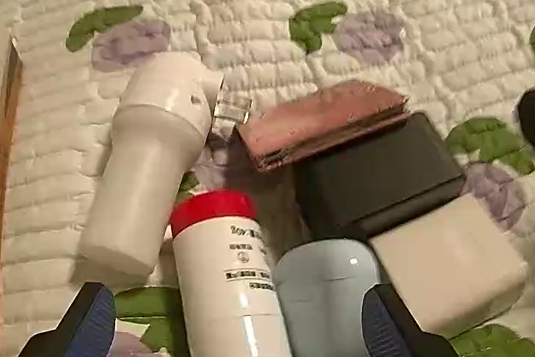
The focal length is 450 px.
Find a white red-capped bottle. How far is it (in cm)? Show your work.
Location: (235, 296)
Edge pixels: (182, 301), (274, 284)
Apparent size = √((274 − 182)² + (301 − 284)²) = 94 px
Real size ≈ 3.4 cm
Depth = focal length × real size ÷ apparent size = 450 × 3.4 ÷ 94 = 16.3 cm
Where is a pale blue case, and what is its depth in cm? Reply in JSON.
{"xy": [327, 303], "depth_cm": 15.0}
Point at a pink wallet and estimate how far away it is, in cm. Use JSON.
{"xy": [324, 123], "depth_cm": 18.1}
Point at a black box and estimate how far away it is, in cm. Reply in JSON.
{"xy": [375, 178], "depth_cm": 17.0}
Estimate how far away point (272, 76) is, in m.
0.241
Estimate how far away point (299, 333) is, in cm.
15.2
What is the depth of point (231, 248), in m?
0.161
